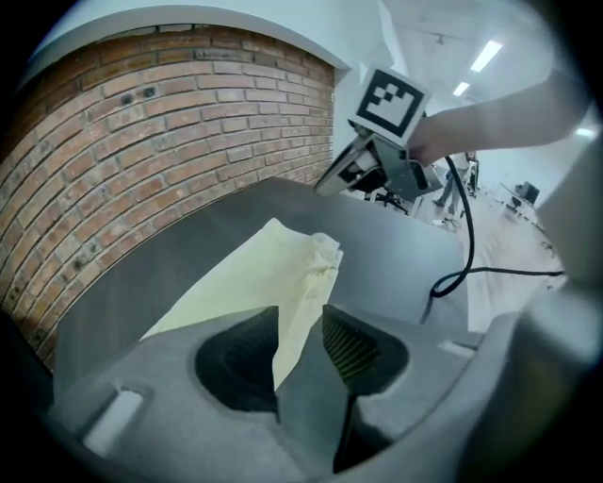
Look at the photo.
In this photo, of the spot at pixel (423, 183) and the table at pixel (396, 246), the one closer to the camera is the spot at pixel (423, 183).
Depth comparison of the spot at pixel (317, 301) and the pants at pixel (284, 274): the farther is the pants at pixel (284, 274).
Seen from the camera, the spot at pixel (367, 289) lies at a depth of 219 millimeters.
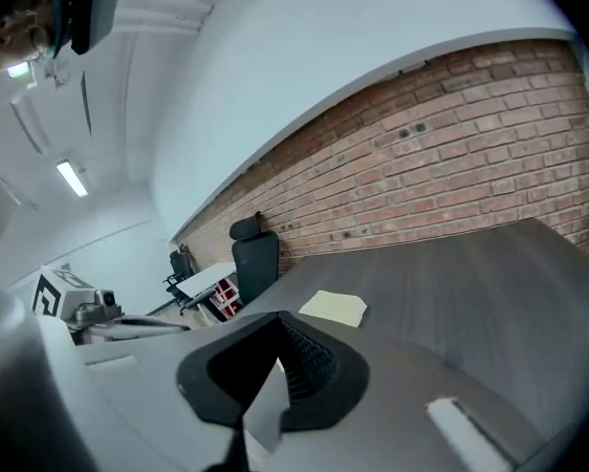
In this photo, of the spot at pixel (357, 149) and the spot at pixel (190, 97), the one closer to the camera is the spot at pixel (357, 149).
Depth comparison of the spot at pixel (208, 230) and the spot at pixel (188, 149): the farther is the spot at pixel (208, 230).
Seen from the camera, the spot at pixel (149, 269) lies at a depth of 2730 millimeters.
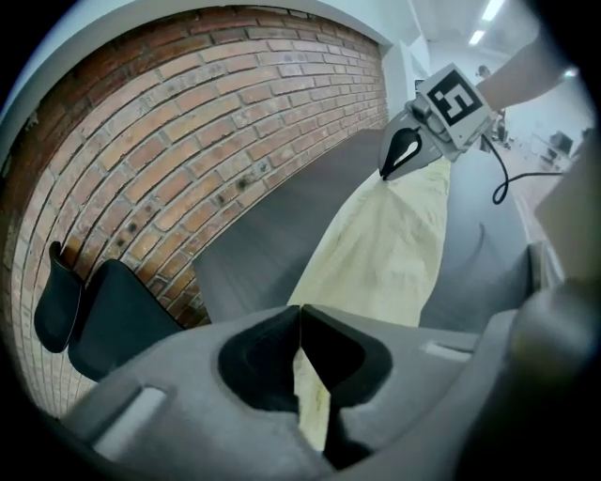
In this photo, of the pants at pixel (376, 254) and the brick wall at pixel (217, 122), the one closer to the camera is the pants.
Depth comparison of the spot at pixel (366, 116) and the spot at pixel (337, 281): the farther is the spot at pixel (366, 116).
Seen from the camera, the spot at pixel (394, 307) lies at a depth of 170 millimeters.
